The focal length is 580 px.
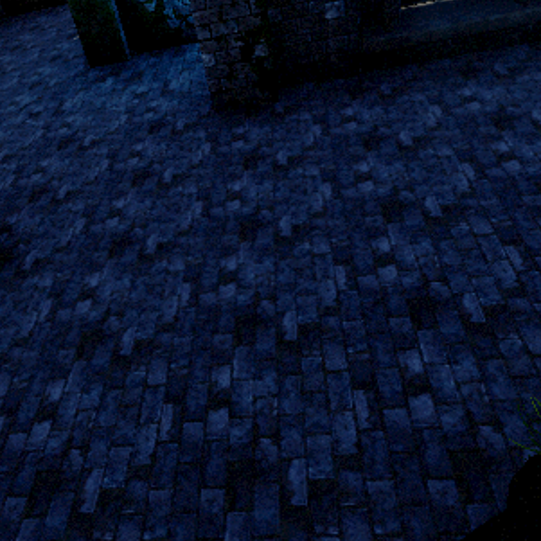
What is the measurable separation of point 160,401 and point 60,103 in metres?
7.71

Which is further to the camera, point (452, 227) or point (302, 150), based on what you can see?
point (302, 150)

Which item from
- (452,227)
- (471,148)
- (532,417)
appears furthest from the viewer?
(471,148)

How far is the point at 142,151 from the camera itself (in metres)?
8.16

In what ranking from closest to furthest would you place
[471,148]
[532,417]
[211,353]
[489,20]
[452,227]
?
1. [532,417]
2. [211,353]
3. [452,227]
4. [471,148]
5. [489,20]

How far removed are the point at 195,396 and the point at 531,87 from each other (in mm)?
6004

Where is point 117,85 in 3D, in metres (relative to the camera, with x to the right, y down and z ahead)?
(-2.88, -3.43, 10.51)

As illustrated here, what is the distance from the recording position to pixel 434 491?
149 inches

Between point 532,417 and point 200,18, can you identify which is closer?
point 532,417

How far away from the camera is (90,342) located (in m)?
5.26

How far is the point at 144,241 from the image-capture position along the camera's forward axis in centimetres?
641

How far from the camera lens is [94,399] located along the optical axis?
471cm

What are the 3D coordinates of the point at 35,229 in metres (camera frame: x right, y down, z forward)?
(-3.00, -0.52, 6.99)

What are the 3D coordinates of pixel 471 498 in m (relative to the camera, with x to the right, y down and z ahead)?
(1.23, 1.43, 3.73)

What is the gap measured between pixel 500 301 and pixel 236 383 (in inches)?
89.7

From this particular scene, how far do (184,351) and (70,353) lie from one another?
111cm

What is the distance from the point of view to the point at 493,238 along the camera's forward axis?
5625mm

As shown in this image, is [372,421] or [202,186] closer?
[372,421]

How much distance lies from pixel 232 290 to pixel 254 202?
1516mm

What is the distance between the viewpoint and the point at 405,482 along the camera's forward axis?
152 inches

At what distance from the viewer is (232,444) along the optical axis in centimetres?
421

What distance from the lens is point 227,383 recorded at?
467 cm

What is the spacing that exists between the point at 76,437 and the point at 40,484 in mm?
442
